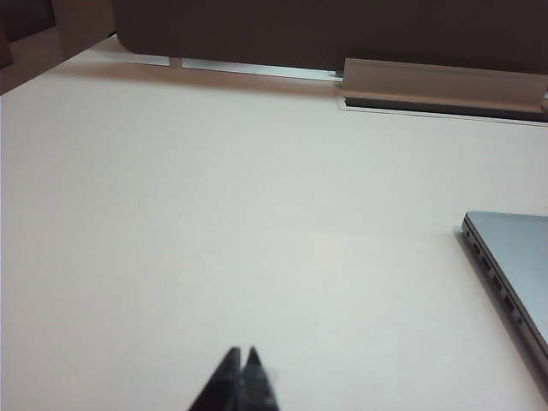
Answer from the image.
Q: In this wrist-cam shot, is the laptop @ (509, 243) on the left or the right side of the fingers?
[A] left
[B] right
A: B
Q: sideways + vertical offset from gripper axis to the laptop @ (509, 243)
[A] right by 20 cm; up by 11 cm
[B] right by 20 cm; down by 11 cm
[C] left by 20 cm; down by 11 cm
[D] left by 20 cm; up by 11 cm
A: B
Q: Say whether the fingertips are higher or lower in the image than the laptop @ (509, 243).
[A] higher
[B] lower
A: B
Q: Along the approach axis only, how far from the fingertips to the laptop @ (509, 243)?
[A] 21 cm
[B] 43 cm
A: A
